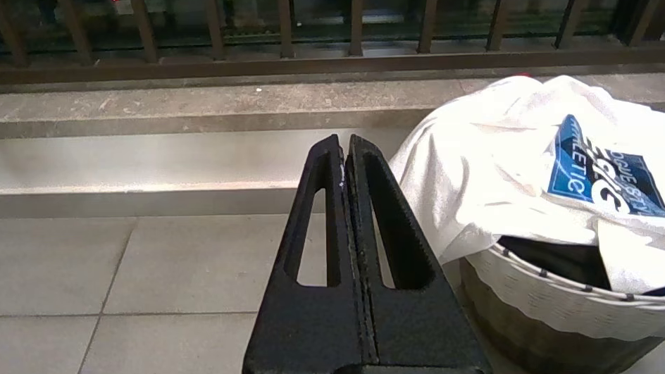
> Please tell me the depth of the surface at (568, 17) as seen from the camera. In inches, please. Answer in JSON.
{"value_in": 33.0}
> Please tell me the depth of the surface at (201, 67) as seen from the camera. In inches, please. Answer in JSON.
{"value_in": 33.6}
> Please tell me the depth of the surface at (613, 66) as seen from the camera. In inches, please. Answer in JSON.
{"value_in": 35.0}
